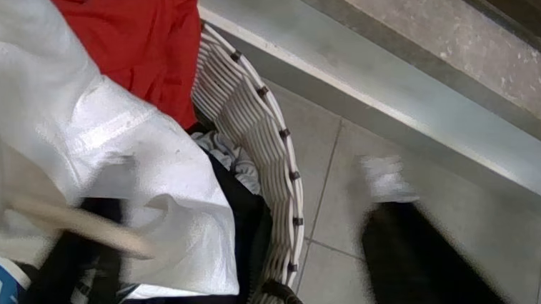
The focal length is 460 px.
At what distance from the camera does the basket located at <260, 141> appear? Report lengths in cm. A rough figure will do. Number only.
44

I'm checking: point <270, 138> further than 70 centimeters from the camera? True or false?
false

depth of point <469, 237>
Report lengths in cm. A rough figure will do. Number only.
100

